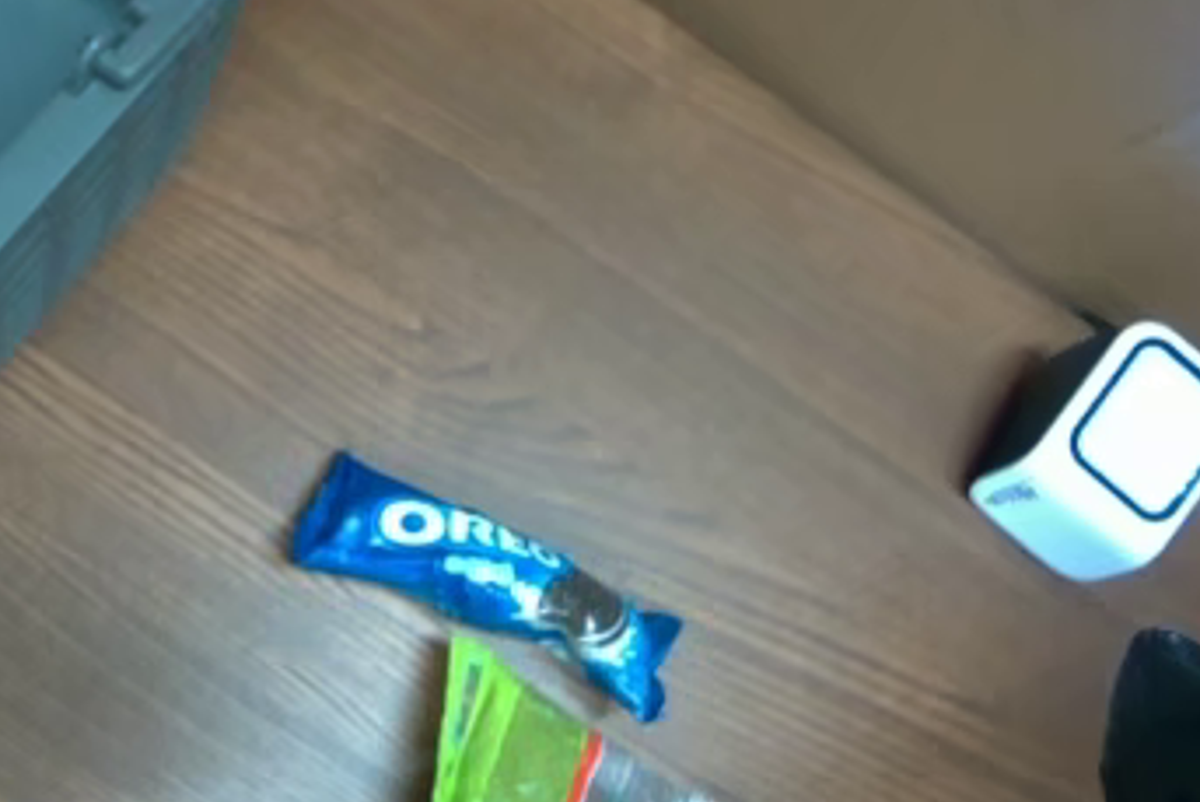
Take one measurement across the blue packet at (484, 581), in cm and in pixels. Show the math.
Real size ~ 17.7 cm
Opposite edges: (311, 503), (659, 661)
Size in the image = sqrt((659 - 311)**2 + (661 - 503)**2) = 382 px
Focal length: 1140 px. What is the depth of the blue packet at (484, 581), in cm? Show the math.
Depth = focal length * real size / size in the image = 1140 * 17.7 / 382 = 52.8 cm
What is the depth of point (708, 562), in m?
0.594
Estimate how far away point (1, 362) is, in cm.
48.1
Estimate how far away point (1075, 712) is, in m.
0.631
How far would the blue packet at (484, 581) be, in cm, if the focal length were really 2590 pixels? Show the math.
Depth = focal length * real size / size in the image = 2590 * 17.7 / 382 = 120.0 cm
